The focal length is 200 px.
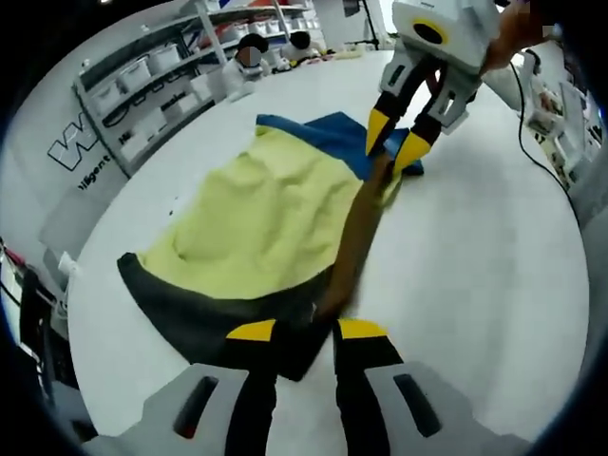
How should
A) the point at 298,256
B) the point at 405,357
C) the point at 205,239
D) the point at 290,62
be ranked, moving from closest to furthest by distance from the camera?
the point at 405,357
the point at 298,256
the point at 205,239
the point at 290,62

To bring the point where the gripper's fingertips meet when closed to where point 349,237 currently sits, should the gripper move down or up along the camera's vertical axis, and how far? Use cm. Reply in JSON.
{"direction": "up", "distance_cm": 4.3}

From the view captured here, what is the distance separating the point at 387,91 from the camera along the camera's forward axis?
147mm

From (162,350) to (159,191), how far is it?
327mm

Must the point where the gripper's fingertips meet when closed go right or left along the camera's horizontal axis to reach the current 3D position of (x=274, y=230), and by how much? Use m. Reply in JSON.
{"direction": "left", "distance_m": 0.025}

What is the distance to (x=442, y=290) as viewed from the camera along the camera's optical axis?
113 mm

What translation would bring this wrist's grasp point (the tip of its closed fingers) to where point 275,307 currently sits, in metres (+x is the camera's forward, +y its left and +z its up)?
(0.005, 0.020, -0.004)

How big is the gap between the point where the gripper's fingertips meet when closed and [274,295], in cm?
2.4

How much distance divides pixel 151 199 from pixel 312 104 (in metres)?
0.396

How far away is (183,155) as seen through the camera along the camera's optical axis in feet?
1.354

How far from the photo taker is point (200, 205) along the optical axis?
7.07 inches

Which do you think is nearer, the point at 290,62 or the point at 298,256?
the point at 298,256

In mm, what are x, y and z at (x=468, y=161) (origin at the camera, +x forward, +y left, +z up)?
(176, -193, 79)

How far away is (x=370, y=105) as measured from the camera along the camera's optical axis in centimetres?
31.1

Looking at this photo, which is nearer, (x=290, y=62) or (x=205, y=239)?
(x=205, y=239)

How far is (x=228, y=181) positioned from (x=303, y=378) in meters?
0.177

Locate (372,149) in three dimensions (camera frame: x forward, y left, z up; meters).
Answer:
(0.182, -0.064, 0.077)

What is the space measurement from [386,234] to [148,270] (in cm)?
22.6

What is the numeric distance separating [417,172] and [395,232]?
3.18 inches

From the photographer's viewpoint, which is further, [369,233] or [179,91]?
[179,91]

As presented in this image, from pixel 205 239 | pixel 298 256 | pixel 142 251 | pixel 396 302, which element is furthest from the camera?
pixel 142 251

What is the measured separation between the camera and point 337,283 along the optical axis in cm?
12.9

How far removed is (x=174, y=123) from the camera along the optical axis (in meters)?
1.450

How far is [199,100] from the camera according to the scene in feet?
5.325

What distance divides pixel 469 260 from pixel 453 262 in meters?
0.016

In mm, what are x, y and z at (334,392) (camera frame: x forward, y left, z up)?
(93, -17, -102)

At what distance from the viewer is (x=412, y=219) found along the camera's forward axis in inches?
6.05
